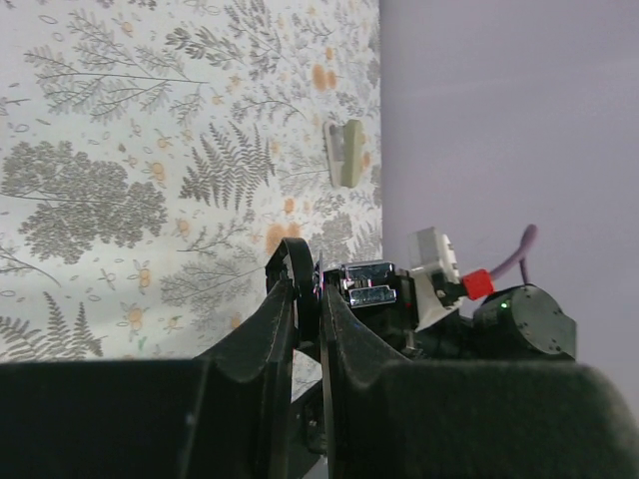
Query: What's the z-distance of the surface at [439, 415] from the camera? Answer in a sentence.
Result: The camera is 3.1 centimetres from the surface at [439, 415].
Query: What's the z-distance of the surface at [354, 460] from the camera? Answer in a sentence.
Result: The camera is 6.2 centimetres from the surface at [354, 460].
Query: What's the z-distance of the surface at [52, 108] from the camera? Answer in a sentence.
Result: The camera is 27.8 centimetres from the surface at [52, 108].
